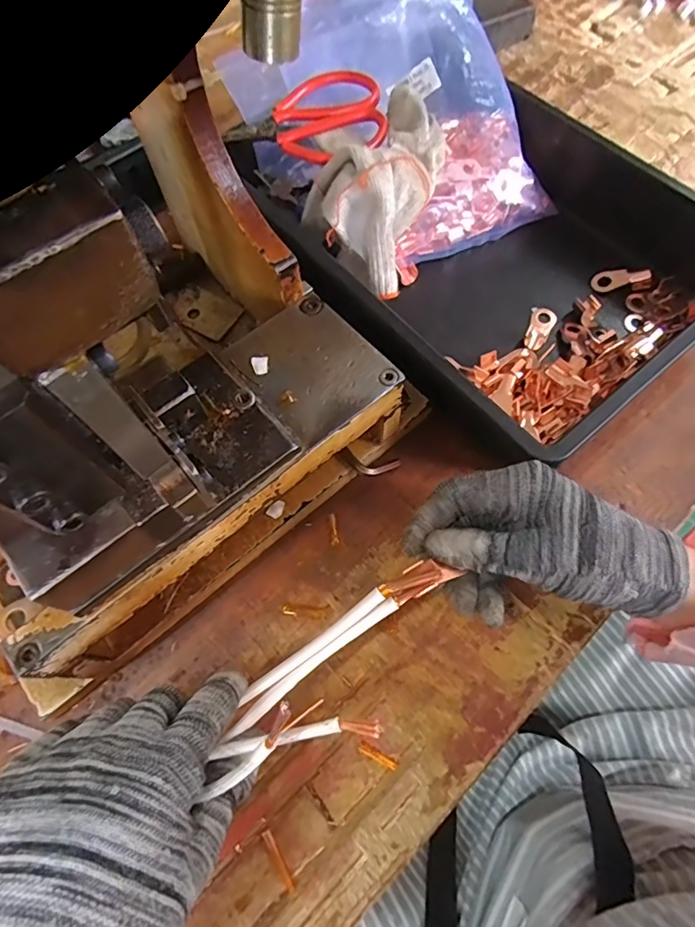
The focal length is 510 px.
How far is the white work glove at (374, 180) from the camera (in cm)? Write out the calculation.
Edge pixels: (408, 86), (343, 266)
True size parallel to the image plane ~ 14.4 cm
Apparent size = sqrt((408 - 343)**2 + (266 - 86)**2) = 191 px
Depth = focal length * true size / apparent size = 510 * 14.4 / 191 = 38.5 cm
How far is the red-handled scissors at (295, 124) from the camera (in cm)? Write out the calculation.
Edge pixels: (223, 140), (379, 86)
True size parallel to the image plane ~ 13.1 cm
Apparent size = sqrt((379 - 223)**2 + (140 - 86)**2) = 165 px
Depth = focal length * true size / apparent size = 510 * 13.1 / 165 = 40.5 cm
